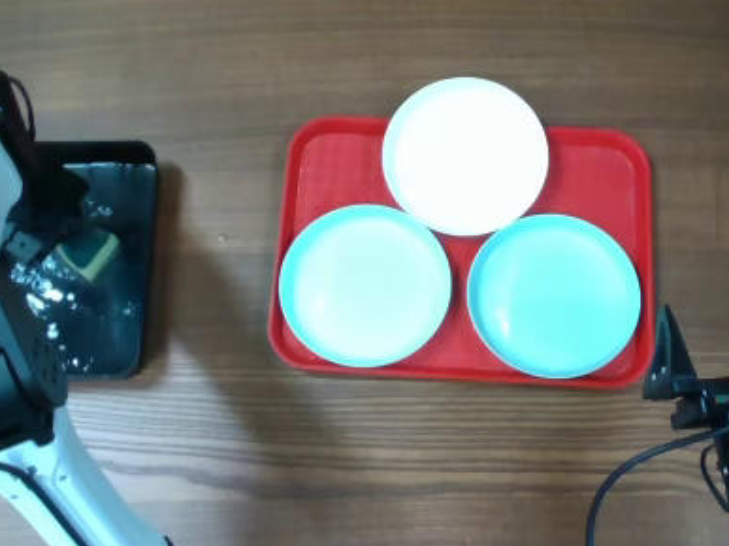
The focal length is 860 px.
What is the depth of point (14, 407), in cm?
52.7
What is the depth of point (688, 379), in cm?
67.8
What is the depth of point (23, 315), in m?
0.537
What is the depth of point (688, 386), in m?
0.681
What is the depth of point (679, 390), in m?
0.689
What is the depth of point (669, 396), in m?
0.705
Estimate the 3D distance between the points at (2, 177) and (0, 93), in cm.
16.2
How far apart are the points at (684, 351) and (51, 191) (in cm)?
59.3
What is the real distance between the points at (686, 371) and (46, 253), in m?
0.624
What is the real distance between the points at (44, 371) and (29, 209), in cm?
30.7
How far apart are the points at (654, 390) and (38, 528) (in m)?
0.482
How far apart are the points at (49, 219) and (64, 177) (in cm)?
5.7
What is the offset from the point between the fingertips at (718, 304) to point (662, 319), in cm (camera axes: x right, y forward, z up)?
-5.2, -0.9, -1.3
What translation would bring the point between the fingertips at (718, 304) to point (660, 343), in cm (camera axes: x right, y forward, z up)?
-5.3, -1.0, -3.4
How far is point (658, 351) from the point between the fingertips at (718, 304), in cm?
6.9
